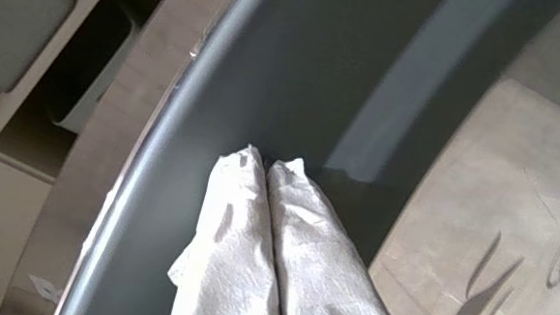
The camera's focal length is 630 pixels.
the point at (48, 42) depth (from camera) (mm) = 1168
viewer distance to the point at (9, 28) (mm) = 1122
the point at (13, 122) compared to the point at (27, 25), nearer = point at (27, 25)
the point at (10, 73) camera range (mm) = 1164
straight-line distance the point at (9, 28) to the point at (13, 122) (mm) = 287
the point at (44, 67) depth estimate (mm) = 1155
